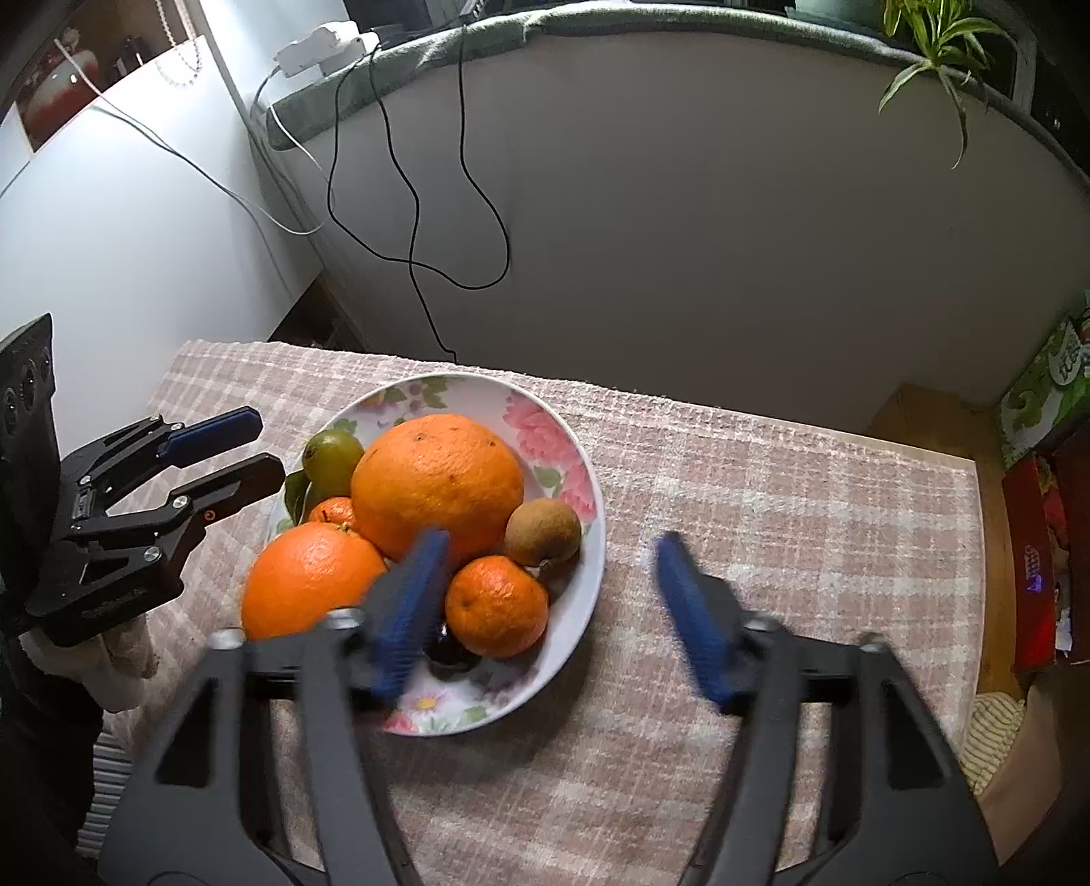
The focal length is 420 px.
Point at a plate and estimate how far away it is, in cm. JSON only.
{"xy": [433, 705], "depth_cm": 13.9}
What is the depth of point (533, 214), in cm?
45.7
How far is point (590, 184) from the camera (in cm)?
40.0
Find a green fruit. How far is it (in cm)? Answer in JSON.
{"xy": [331, 456], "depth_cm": 18.7}
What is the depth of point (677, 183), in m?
0.37
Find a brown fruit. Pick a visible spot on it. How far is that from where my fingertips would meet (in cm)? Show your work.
Where the fingertips would meet: pixel (551, 545), depth ~ 12.9 cm
Brown fruit: pixel (543, 527), depth ~ 15.1 cm
Ahead = object depth - fingertip depth = 15.1 - 12.9 = 2.2 cm
Right of the fingertips ~ -0.3 cm
Down from the fingertips ~ -0.1 cm
Total distance = sqrt(ahead**2 + right**2 + down**2) = sqrt(2.2**2 + (-0.3)**2 + (-0.1)**2) = 2.2 cm
